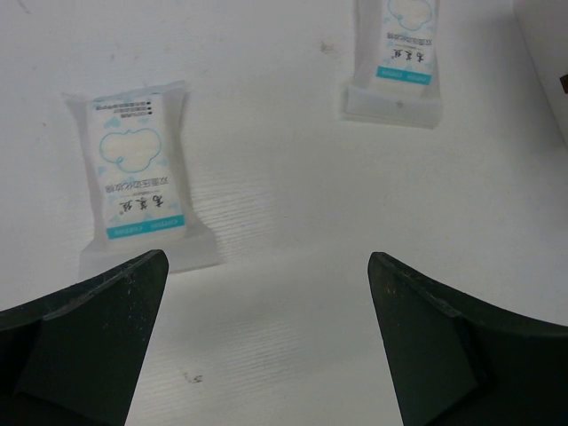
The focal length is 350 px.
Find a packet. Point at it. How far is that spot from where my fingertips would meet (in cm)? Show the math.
Where the fingertips would meet: pixel (267, 258), depth ≈ 14.9 cm
Packet: pixel (393, 89), depth ≈ 34.9 cm
Forward = object depth - fingertip depth = 34.9 - 14.9 = 20.0 cm
Right of the fingertips ≈ 12.0 cm
Down from the fingertips ≈ -14.8 cm
Straight-line distance = √(forward² + right² + down²) = √(20.0² + 12.0² + (-14.8)²) = 27.6 cm
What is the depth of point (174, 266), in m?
0.317
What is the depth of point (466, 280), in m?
0.370
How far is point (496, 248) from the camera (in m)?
0.381
